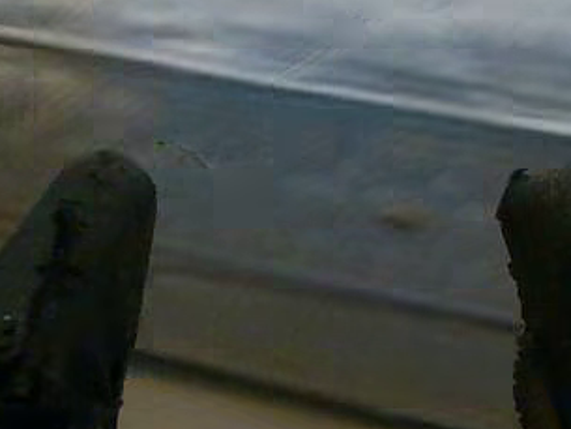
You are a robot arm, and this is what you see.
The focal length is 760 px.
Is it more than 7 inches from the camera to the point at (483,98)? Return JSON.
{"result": true}
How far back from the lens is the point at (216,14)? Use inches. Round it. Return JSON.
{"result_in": 20}
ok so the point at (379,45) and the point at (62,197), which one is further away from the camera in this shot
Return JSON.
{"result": "point at (379,45)"}
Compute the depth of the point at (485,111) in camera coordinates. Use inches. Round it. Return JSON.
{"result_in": 18}
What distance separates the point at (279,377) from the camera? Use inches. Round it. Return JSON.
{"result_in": 33}
